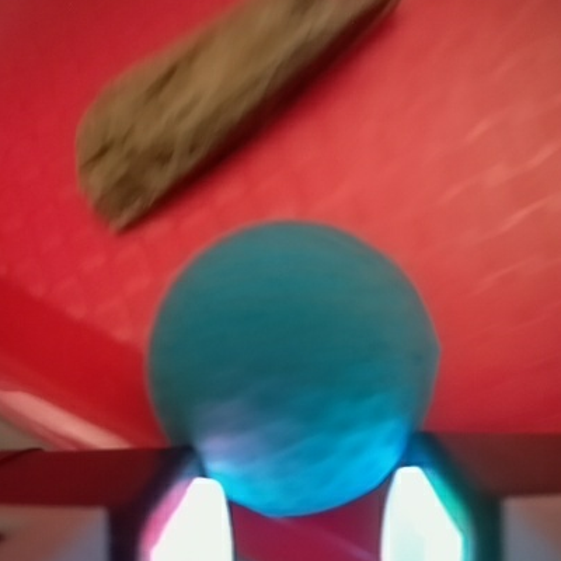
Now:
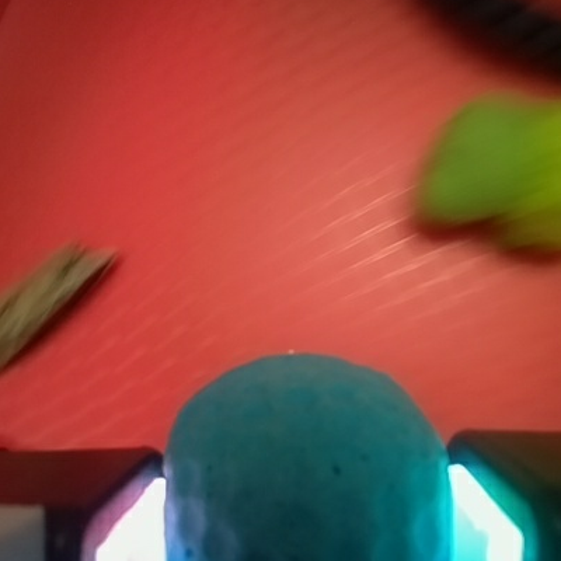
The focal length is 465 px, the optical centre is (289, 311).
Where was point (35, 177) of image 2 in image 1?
out of view
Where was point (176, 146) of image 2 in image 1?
out of view
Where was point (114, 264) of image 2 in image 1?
[377, 21]
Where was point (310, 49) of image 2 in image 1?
out of view
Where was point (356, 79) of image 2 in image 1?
out of view
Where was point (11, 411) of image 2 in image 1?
[153, 299]
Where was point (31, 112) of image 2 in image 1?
out of view
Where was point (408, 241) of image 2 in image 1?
out of view
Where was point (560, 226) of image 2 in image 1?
out of view
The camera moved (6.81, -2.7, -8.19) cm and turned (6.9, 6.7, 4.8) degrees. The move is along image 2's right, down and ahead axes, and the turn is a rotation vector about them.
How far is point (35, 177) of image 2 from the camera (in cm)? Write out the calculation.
Same point in image 1: out of view, so can't triangulate
Depth ≈ 18.1 cm
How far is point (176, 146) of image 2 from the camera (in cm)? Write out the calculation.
Same point in image 1: out of view, so can't triangulate
Depth ≈ 17.5 cm
